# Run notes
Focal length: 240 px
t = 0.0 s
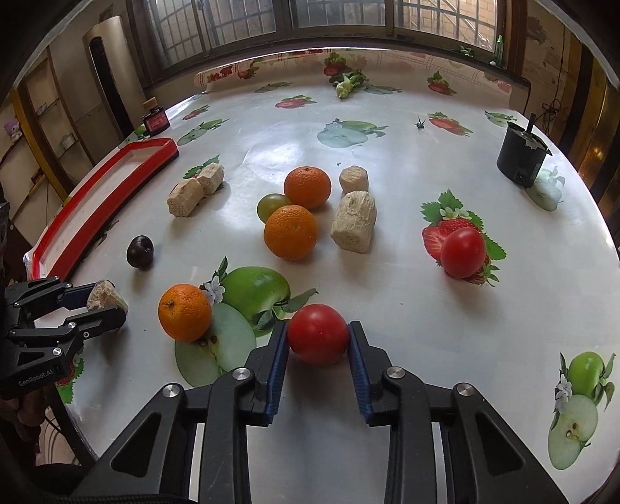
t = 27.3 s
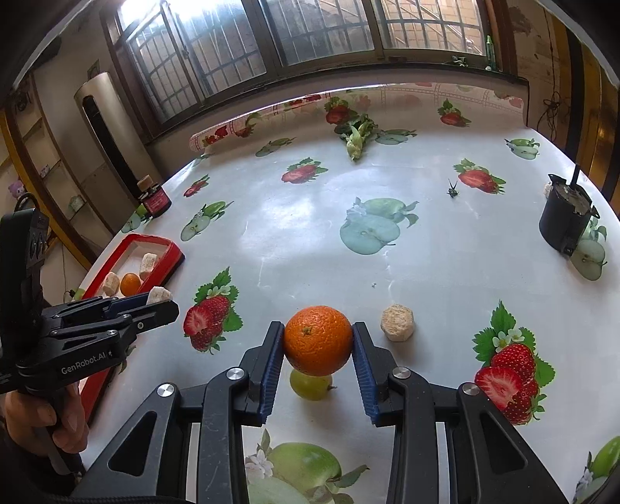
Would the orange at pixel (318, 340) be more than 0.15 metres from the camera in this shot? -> no
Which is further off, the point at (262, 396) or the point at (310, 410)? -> the point at (310, 410)
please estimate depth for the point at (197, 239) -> around 0.313 metres
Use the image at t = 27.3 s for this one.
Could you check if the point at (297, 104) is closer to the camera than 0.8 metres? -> yes
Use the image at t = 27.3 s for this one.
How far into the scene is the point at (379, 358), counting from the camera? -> around 0.089 metres
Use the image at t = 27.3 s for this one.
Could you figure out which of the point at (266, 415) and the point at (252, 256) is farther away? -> the point at (252, 256)
